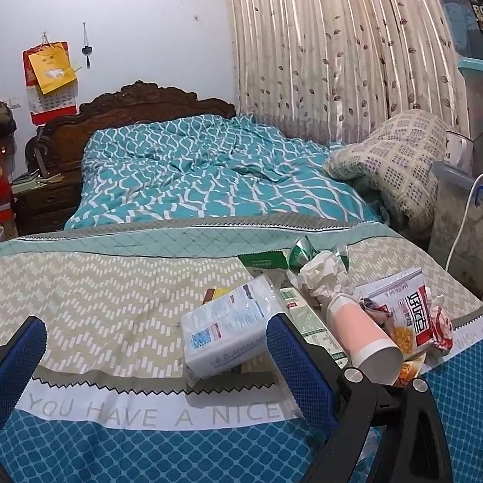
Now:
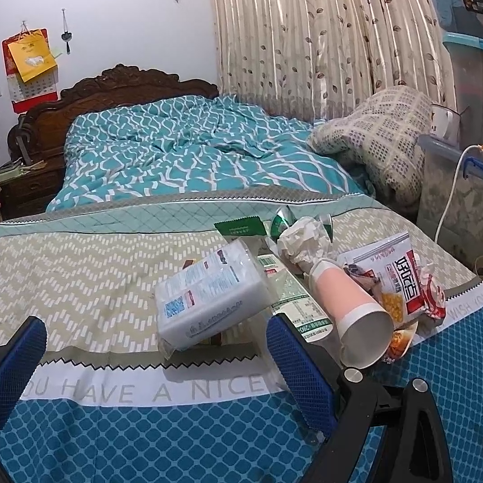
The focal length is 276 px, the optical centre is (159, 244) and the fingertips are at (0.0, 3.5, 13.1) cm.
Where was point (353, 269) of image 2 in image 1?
[367, 303]
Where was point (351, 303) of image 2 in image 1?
[365, 339]
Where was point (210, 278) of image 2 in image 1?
[236, 313]
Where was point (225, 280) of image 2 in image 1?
[250, 315]
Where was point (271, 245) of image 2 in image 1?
[292, 278]
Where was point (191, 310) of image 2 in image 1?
[217, 342]
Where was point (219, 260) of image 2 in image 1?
[245, 295]
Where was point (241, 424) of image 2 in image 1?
[258, 448]
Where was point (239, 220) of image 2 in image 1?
[262, 253]
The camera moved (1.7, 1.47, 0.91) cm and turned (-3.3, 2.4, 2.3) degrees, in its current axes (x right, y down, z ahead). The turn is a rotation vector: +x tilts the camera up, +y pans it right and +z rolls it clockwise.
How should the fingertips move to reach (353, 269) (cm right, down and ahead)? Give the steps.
In image 1: (367, 303)
Lens distortion: too large to triangulate
Estimated depth ≈ 21.1 cm
Right of the camera ≈ 18.2 cm
Down from the camera ≈ 2.4 cm
From the fingertips = (right, down, depth) - fingertips = (18.2, 2.4, 21.1) - (0.0, 3.5, 13.1) = (18.2, -1.1, 8.0) cm
Between the fingers? no
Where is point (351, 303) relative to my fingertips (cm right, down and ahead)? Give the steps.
In image 1: (365, 339)
Lens distortion: too large to triangulate
Estimated depth ≈ 16.3 cm
Right of the camera ≈ 14.1 cm
Down from the camera ≈ 4.3 cm
From the fingertips = (right, down, depth) - fingertips = (14.1, 4.3, 16.3) - (0.0, 3.5, 13.1) = (14.1, 0.8, 3.2) cm
Between the fingers? no
